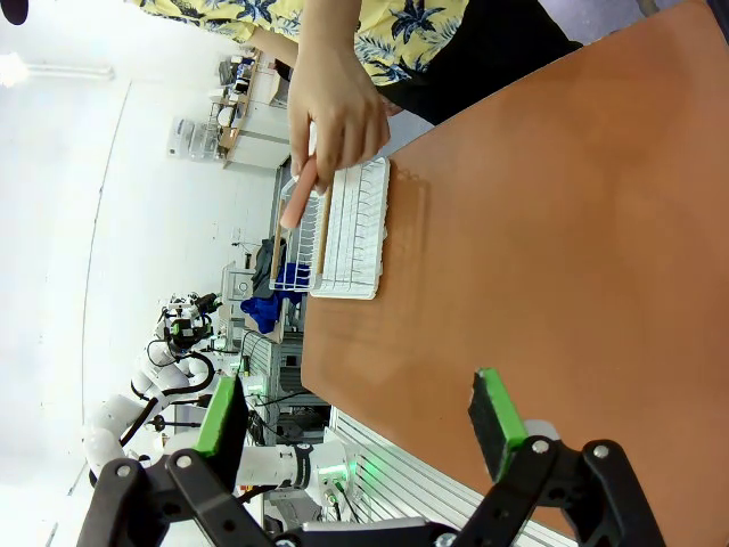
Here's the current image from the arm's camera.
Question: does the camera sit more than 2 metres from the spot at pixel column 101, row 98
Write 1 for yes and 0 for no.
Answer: 1

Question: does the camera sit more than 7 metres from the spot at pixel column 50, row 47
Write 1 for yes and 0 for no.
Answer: 0

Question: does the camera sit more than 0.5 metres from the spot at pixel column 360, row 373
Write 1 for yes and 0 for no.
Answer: 1

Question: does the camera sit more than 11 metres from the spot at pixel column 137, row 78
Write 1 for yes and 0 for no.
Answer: 0

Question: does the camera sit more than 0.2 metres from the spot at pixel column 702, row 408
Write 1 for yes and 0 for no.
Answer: 1

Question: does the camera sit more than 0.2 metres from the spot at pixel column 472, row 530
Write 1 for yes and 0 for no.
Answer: 0

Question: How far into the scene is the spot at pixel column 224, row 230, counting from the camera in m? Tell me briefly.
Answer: Depth: 5.55 metres.

